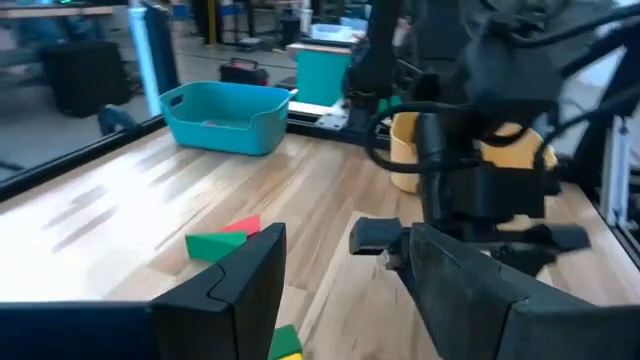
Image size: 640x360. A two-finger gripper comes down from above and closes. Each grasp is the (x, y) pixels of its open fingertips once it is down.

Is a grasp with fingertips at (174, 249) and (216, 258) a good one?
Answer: No

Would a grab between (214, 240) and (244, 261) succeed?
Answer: Yes

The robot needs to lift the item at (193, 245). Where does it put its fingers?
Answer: [[225, 219], [238, 273]]

